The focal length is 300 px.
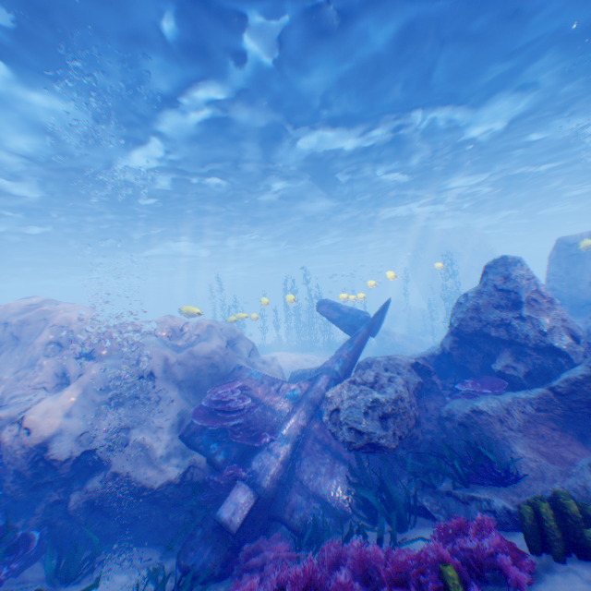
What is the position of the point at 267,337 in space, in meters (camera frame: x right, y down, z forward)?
(-4.28, 6.39, 44.94)

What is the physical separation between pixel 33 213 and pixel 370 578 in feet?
92.9

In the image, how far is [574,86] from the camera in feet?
42.3

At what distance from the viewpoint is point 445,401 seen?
8.22m

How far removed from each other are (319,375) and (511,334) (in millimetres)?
5105

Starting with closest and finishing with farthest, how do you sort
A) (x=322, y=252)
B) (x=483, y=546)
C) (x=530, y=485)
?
(x=483, y=546) < (x=530, y=485) < (x=322, y=252)

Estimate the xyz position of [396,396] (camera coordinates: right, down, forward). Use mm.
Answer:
(2179, 2179, 6367)

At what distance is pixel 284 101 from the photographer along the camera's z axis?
12.1 meters

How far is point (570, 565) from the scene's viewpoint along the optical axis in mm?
3262

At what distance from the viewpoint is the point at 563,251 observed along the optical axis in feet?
44.4

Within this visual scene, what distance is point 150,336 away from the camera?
377 inches

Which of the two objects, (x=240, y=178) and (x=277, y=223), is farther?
(x=277, y=223)

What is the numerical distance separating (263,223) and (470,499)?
27.0 meters

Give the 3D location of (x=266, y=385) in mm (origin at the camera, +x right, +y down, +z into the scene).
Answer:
(-856, 2649, 8695)

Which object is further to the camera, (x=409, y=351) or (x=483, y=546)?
(x=409, y=351)

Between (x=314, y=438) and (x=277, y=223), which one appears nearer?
(x=314, y=438)

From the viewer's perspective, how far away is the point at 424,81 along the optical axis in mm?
11773

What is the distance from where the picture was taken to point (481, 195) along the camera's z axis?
26.6m

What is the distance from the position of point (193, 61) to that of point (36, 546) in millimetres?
13601

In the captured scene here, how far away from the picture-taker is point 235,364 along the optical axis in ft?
33.8

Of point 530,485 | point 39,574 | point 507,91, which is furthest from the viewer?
point 507,91

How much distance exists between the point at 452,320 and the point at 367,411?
4293 mm

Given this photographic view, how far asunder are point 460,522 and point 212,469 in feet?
18.1
